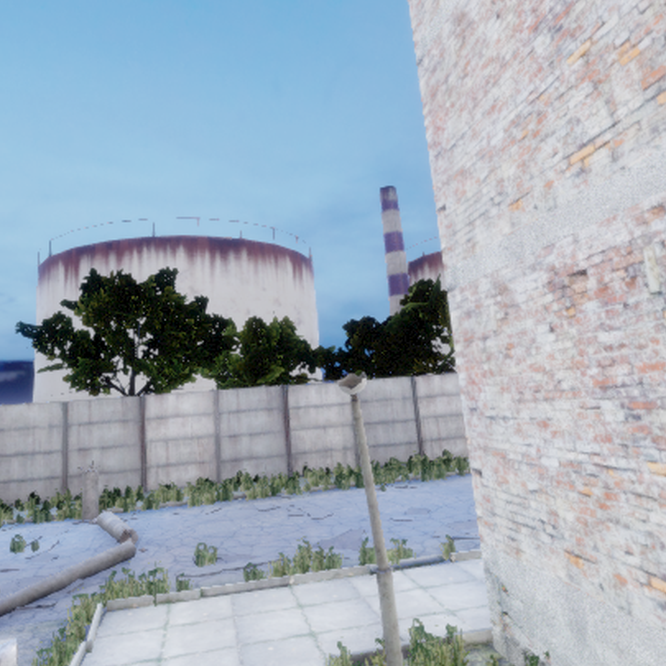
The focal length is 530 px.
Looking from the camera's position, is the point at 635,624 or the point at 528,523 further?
the point at 528,523

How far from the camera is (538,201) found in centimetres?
528

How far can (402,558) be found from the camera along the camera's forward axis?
1003 centimetres

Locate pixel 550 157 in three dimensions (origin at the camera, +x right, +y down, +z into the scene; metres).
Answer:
(2.08, -1.71, 5.06)

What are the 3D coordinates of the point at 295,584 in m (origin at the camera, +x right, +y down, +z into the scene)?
(-0.69, 4.28, 9.47)

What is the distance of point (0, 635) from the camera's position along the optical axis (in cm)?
804

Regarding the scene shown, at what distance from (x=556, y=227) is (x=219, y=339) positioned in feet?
69.4

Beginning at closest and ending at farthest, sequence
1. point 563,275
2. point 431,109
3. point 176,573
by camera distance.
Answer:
point 563,275
point 431,109
point 176,573

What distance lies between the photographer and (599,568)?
16.2 feet

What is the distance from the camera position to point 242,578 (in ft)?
32.8

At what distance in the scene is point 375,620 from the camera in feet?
25.7

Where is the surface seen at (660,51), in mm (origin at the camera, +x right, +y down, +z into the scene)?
(2372, -2061, 3802)

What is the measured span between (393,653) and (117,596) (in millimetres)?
5567

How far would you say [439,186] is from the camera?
7322 millimetres

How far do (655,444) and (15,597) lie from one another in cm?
973

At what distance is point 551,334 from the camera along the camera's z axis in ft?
17.3

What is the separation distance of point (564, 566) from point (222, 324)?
21.1m

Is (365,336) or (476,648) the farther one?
(365,336)

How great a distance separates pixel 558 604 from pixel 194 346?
2098cm

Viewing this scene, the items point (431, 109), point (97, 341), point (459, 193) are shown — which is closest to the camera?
point (459, 193)

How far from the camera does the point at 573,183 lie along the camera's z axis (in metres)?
4.79

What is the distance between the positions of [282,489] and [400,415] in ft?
21.9

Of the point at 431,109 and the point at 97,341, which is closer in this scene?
the point at 431,109
